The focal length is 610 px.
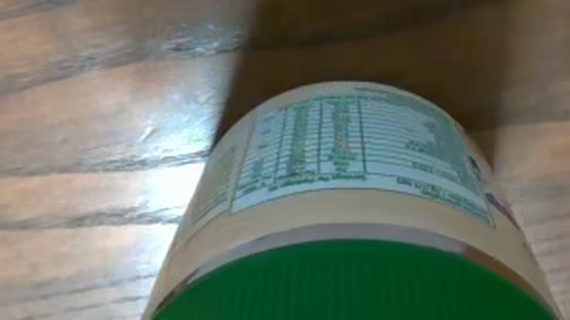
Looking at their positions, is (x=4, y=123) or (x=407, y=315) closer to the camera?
(x=407, y=315)

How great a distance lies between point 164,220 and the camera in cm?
14.8

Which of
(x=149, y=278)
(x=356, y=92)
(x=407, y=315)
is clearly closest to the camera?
(x=407, y=315)

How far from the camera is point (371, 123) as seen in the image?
0.100 m

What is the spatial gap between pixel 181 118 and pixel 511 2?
0.073 metres

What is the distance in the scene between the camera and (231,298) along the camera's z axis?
0.067m

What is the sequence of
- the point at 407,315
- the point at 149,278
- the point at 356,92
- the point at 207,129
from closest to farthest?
1. the point at 407,315
2. the point at 356,92
3. the point at 207,129
4. the point at 149,278

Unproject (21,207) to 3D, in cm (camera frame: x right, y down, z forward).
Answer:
(-6.4, 1.2, 15.0)

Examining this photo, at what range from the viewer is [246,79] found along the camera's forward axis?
0.428ft

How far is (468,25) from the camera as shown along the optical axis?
0.121 m

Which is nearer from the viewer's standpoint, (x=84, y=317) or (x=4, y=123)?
(x=4, y=123)

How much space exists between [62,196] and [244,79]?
0.055 metres

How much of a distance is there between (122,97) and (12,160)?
0.033m

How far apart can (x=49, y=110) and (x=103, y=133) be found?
0.013 m

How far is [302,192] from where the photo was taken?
0.263 ft

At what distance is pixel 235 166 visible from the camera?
0.327 feet

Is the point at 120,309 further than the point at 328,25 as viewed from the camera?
Yes

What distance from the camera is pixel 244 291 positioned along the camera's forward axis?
6.7 centimetres

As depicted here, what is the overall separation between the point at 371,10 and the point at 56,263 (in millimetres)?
101

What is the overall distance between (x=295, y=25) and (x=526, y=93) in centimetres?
5.1

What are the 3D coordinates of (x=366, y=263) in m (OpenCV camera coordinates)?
(0.009, 0.011, 0.067)

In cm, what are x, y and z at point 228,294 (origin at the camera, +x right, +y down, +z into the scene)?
(-0.6, 1.5, 6.8)

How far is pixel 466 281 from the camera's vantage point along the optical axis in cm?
6.6
